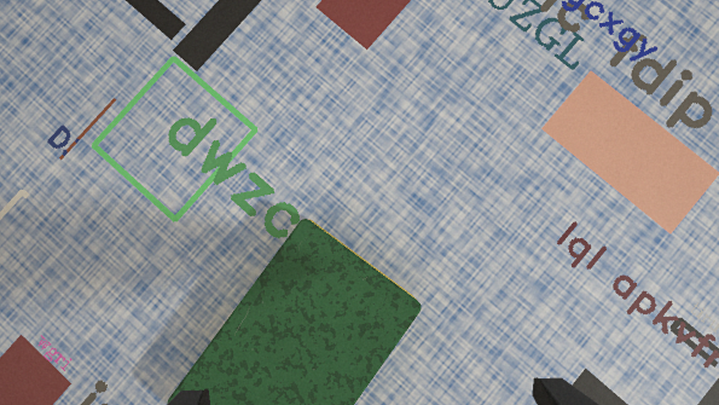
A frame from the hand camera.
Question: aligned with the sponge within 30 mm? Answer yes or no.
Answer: no

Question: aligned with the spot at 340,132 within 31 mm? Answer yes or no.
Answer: no

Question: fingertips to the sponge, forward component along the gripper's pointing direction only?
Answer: 72 mm more.

